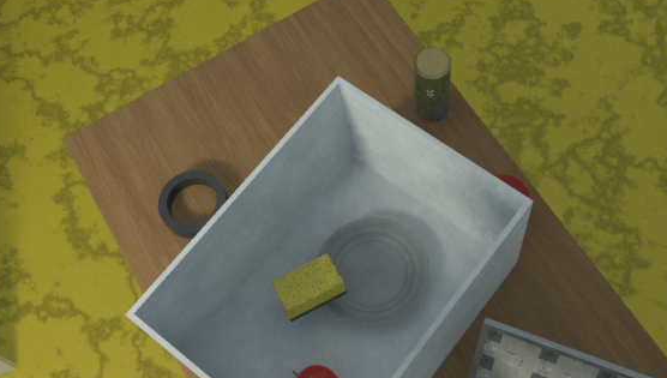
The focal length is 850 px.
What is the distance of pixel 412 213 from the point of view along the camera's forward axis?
1.25 m

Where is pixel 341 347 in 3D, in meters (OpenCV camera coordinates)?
(0.011, 0.220, 1.178)

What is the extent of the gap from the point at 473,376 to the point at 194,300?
1.228 ft

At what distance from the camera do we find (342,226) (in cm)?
125.3

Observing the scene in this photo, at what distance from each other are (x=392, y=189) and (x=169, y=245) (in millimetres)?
343

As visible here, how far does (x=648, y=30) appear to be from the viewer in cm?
220.2

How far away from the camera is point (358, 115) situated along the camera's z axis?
3.771 feet

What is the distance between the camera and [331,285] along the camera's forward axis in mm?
1151

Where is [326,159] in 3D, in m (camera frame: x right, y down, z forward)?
(-0.009, -0.043, 1.216)

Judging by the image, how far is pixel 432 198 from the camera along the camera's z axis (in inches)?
47.60

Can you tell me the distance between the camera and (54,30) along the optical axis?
2.41m

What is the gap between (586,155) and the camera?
207.6 cm

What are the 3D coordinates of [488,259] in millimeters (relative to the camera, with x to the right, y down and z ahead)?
(181, 82, 981)

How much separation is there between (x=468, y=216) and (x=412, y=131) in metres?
0.17

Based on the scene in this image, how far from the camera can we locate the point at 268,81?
137.4 cm
